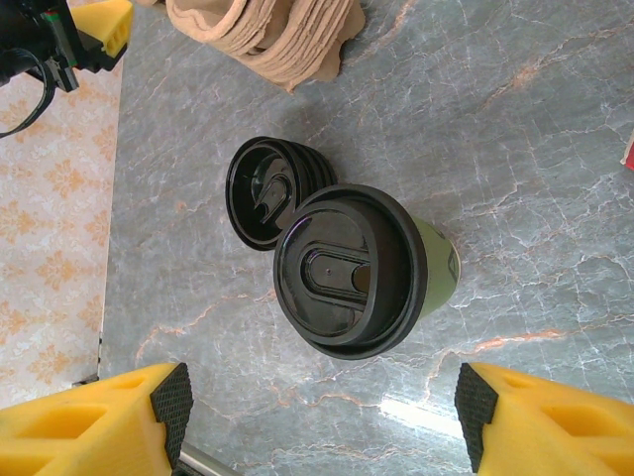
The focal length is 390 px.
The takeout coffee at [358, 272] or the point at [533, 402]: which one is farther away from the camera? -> The takeout coffee at [358, 272].
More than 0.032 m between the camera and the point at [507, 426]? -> Yes.
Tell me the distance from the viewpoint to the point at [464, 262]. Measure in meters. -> 0.271 m.
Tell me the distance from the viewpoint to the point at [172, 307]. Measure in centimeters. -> 46.7 cm.
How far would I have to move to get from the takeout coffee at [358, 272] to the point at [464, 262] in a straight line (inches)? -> 4.7 in.
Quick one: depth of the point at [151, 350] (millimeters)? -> 489 mm.
